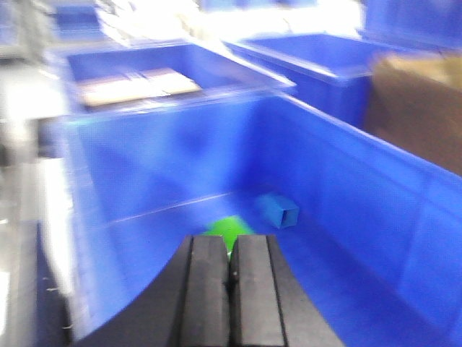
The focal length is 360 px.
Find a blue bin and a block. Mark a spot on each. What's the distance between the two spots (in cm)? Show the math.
Blue bin: pixel (346, 181), depth ~ 44.4 cm
Block: pixel (278, 210), depth ~ 50.8 cm
Gap in the image plane ~ 8.7 cm
Depth gap = 50.8 - 44.4 = 6.4 cm
Straight-line distance = sqrt(gap in the image plane**2 + depth gap**2) = sqrt(8.7**2 + 6.4**2) = 10.8 cm
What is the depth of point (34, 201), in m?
0.56
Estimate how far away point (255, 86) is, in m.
0.68
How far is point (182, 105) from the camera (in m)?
0.49
